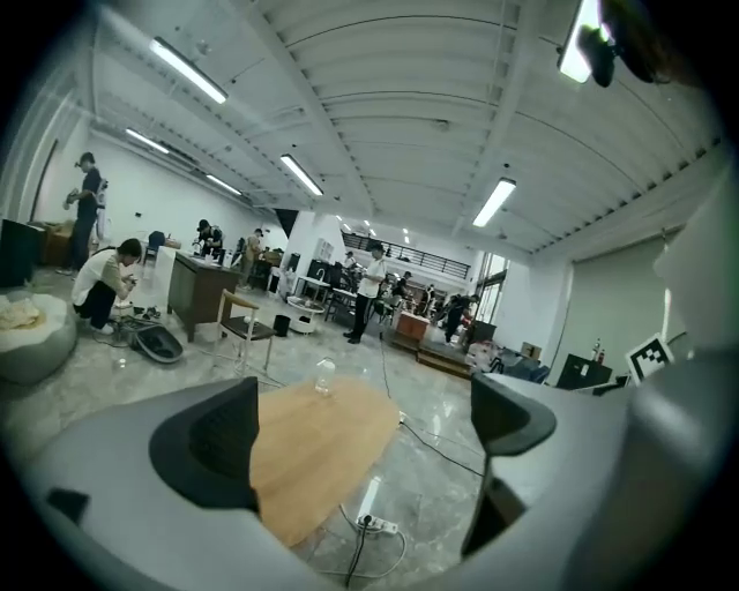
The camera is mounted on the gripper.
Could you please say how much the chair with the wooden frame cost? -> The photo can't tell me that
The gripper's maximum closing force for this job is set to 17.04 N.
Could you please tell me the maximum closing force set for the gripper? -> The maximum closing force is set to 17.04 N.
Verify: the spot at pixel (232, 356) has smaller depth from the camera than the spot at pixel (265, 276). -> Yes.
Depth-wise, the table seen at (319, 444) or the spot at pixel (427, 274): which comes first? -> The table seen at (319, 444).
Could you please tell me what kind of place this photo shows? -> A large indoor workspace
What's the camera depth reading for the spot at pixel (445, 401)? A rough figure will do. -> Roughly 1.9 m.
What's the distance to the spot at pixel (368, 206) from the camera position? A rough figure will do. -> Roughly 3.5 m.
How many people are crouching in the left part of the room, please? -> One
